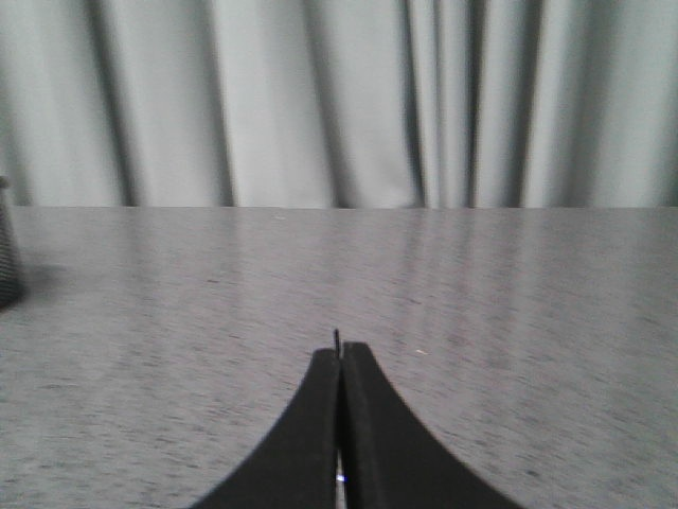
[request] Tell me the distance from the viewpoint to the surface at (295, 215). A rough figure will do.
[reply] Close to 62 cm.
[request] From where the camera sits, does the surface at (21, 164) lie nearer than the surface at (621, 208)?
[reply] No
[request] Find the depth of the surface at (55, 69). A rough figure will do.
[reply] It's 64 cm away.
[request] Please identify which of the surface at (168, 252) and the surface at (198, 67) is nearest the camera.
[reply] The surface at (168, 252) is the nearer one.
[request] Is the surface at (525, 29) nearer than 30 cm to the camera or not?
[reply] No
